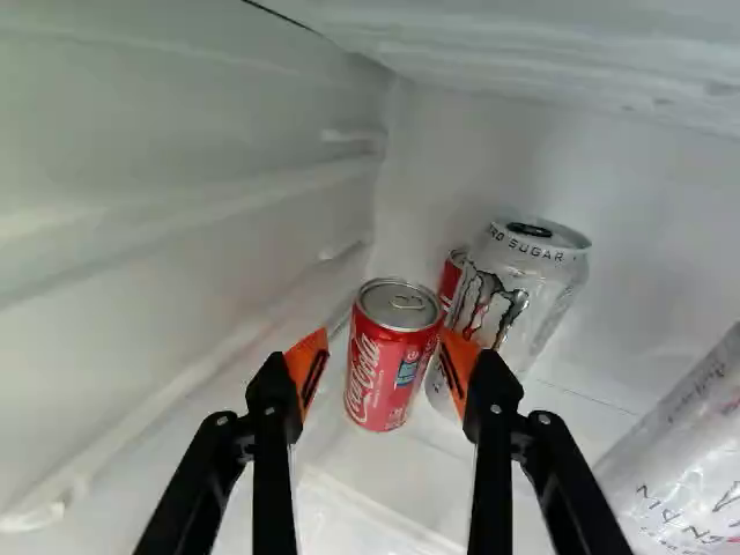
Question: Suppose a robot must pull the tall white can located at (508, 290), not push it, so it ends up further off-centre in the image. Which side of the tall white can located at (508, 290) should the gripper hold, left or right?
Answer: Right.

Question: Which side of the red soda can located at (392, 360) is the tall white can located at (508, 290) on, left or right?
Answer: Right.

